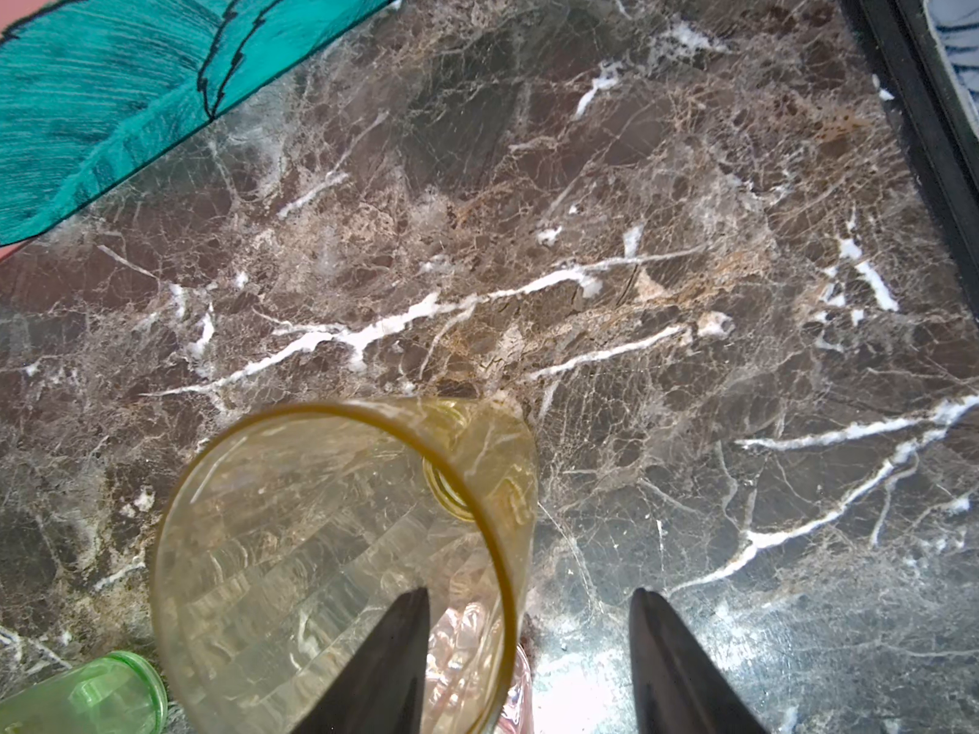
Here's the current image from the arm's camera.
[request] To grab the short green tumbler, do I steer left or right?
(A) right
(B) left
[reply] B
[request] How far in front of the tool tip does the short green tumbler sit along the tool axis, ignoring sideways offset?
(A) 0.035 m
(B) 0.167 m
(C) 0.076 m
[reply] C
